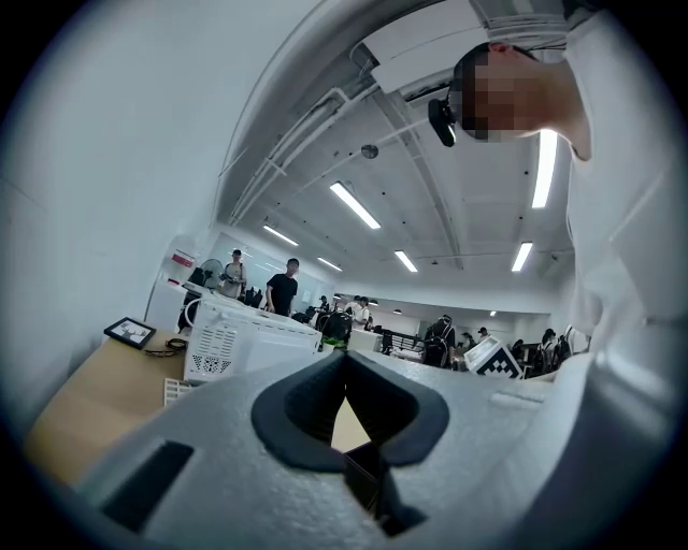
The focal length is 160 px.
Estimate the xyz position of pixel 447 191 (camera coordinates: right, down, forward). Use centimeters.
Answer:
(186.2, -145.8, 248.9)

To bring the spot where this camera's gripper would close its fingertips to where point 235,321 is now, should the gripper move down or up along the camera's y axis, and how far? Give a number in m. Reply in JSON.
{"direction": "down", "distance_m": 0.095}

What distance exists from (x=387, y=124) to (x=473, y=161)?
4.586 ft

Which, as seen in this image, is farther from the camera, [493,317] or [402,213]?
[493,317]

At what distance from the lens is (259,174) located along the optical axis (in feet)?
7.29

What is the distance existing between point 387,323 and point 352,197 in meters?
4.57

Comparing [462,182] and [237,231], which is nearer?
[462,182]

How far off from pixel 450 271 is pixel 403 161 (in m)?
4.19

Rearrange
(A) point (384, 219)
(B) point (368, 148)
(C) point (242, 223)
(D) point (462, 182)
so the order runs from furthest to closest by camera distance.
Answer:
1. (C) point (242, 223)
2. (A) point (384, 219)
3. (D) point (462, 182)
4. (B) point (368, 148)

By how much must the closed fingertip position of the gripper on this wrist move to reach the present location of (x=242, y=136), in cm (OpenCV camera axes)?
(-116.4, -157.9, 122.2)

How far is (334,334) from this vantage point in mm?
1545

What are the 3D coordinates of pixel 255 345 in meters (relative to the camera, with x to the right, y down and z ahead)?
(-0.275, 0.226, 0.437)

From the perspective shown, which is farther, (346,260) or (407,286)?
(346,260)

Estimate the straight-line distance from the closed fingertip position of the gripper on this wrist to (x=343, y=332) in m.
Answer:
1.57

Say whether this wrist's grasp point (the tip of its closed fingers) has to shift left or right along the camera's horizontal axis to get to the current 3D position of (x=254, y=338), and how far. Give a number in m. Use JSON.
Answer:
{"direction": "left", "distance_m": 0.288}

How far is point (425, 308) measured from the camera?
5.27 meters

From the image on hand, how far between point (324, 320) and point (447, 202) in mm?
3069

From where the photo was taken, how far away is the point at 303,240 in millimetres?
6002

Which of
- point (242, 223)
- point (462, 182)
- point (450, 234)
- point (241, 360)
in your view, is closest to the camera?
point (241, 360)

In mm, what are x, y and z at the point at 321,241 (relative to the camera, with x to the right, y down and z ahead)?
(-901, -1206, 6247)

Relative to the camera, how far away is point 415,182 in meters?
2.66

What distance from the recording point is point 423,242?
4407mm

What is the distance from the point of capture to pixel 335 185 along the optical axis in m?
2.26

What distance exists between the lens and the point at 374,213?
3.98 m

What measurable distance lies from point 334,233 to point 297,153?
153.63 inches

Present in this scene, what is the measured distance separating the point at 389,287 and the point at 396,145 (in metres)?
4.42

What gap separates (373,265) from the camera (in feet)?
19.97
